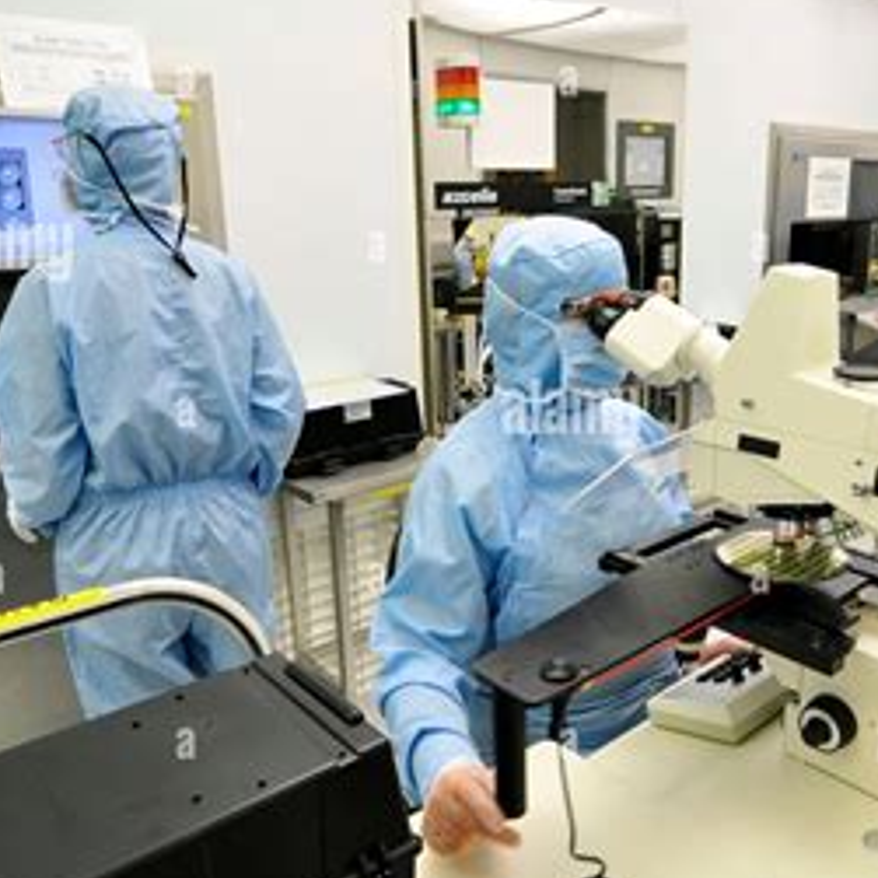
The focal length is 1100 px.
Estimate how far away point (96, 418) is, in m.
1.64
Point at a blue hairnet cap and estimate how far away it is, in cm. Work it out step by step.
Position in the image: (540, 292)
Edge pixels: (501, 383), (575, 222)
Span in pixels = √((575 − 501)² + (383 − 222)²) = 177 px
Real span ≈ 20.6 cm
Distance from the camera = focal length × real span / span in pixels = 1100 × 20.6 / 177 = 128.0 cm
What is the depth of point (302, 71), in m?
2.30
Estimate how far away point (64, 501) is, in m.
1.67
